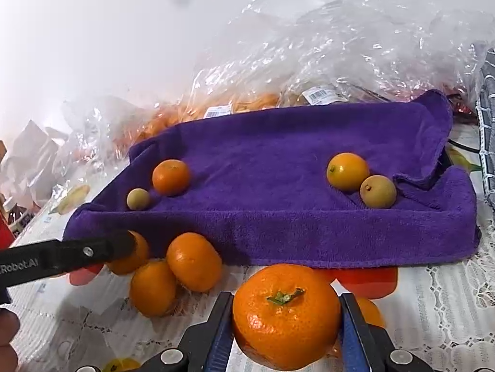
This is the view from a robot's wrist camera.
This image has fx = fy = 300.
The big orange at x=287, y=315 lies at roughly 97 millimeters from the camera.
The breadth of the big orange at x=287, y=315 is about 39 millimeters.
The purple towel at x=260, y=198 lies at a distance from the small yellow fruit at x=377, y=190 of about 103 millimeters.
